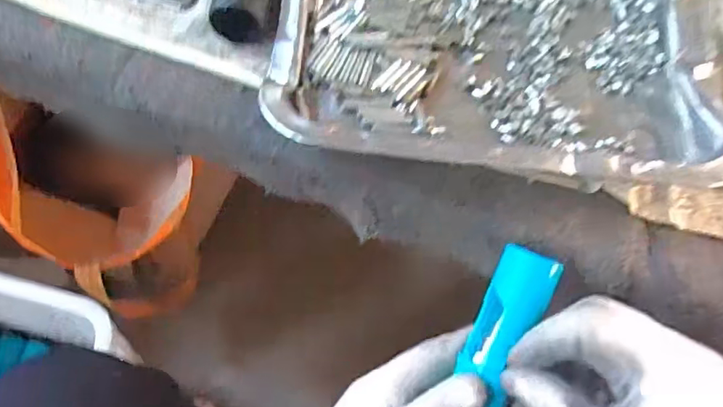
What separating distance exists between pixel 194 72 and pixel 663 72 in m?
0.281

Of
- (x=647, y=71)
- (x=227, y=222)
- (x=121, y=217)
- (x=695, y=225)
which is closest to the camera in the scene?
(x=695, y=225)

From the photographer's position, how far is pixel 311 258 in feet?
3.148

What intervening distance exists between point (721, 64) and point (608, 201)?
150mm

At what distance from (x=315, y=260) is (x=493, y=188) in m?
0.671

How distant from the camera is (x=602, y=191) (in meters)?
0.318

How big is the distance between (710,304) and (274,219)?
70.4 cm

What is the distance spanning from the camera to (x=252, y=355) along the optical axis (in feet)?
2.976

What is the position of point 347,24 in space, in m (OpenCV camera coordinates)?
(-0.010, -0.110, 0.345)

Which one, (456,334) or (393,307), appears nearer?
(456,334)

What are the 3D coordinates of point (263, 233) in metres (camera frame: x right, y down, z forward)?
(-0.164, 0.049, 0.926)

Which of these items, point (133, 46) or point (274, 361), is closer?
point (133, 46)

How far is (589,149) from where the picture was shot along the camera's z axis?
32.3 cm

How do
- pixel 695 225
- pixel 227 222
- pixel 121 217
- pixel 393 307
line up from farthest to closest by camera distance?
1. pixel 393 307
2. pixel 227 222
3. pixel 121 217
4. pixel 695 225

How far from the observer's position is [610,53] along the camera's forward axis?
36.3cm

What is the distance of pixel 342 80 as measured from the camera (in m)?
0.322

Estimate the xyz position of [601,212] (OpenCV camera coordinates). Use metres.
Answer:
(0.128, 0.005, 0.318)

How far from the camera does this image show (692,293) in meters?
0.306

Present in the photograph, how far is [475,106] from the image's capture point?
1.116 feet

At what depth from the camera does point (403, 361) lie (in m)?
0.310

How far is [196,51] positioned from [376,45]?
11.0cm

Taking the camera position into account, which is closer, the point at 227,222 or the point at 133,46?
the point at 133,46

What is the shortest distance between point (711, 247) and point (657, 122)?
0.245ft
